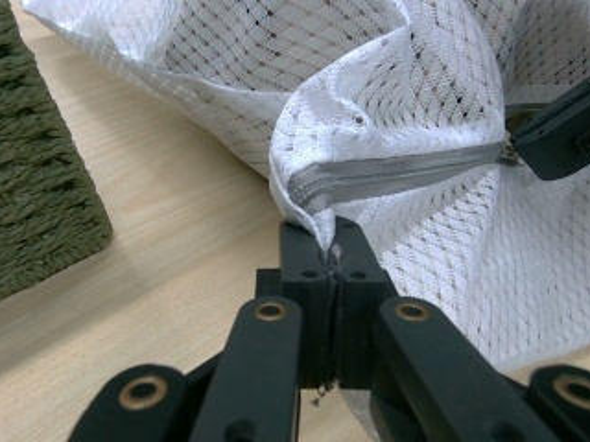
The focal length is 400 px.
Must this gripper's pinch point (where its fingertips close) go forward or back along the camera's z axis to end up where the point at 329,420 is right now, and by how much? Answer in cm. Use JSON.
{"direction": "forward", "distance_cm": 4.2}

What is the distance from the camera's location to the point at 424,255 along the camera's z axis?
0.157 m

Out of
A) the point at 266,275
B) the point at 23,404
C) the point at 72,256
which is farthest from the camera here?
the point at 72,256

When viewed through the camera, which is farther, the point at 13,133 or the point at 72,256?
the point at 72,256

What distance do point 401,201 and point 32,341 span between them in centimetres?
15.9

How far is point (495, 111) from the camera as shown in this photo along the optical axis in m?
0.172

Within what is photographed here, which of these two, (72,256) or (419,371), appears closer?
(419,371)

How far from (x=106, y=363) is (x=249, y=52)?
0.494 feet

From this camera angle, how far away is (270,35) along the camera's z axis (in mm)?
183

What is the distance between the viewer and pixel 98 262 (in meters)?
0.188

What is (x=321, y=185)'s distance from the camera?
0.116m

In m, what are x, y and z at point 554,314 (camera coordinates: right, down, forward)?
(0.120, 0.043, 0.188)

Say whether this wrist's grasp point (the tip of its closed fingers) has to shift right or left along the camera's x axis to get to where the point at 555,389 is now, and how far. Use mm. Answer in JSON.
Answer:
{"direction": "right", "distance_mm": 29}

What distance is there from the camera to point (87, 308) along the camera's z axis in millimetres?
173

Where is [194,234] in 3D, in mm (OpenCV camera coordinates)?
(-52, 7, 205)

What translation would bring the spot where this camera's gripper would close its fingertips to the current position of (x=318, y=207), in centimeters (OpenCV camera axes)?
(0.0, -0.6, 0.4)

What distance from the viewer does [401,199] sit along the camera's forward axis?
15.1 centimetres

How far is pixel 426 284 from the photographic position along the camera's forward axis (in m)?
0.151

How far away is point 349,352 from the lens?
82 mm

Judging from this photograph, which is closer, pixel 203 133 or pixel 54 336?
pixel 54 336

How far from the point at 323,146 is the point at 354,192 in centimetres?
2.3

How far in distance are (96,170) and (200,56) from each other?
0.303ft

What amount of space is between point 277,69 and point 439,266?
11.4cm

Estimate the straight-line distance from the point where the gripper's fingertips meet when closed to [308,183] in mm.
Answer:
13

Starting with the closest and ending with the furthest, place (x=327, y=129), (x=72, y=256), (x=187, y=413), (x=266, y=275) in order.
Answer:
(x=187, y=413) < (x=266, y=275) < (x=327, y=129) < (x=72, y=256)

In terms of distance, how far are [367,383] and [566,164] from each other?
136 mm

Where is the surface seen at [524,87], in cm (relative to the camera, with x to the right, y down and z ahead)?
(13.2, -7.7, 23.2)
